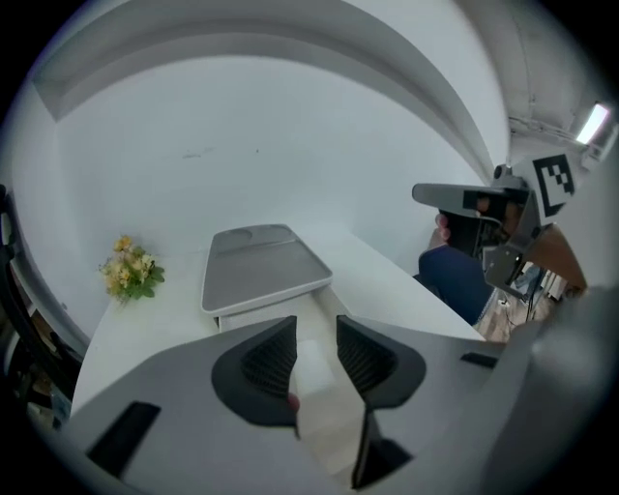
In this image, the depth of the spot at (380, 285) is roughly 13.3 in.
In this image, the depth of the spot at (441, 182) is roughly 28.4 in.
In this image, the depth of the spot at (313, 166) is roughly 16.2 in.
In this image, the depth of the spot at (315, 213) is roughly 19.3 in.
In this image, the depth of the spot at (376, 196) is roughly 22.1 in.
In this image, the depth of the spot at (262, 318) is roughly 9.3 in.
